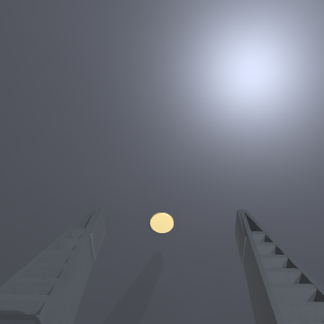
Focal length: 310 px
The coin at <161, 222> sits 24.3 cm from the camera.
Taking depth into account, point <160, 110> and point <210, 322> are 20.6 cm apart.
From the lens, point <128, 183> is about 23.3 cm away.
The z-distance from the camera to point <231, 192> is 23.2 cm.
The z-distance from the camera to point <83, 183> is 23.5 cm.
Along the camera's viewing axis, point <210, 322> is 28.8 cm out.
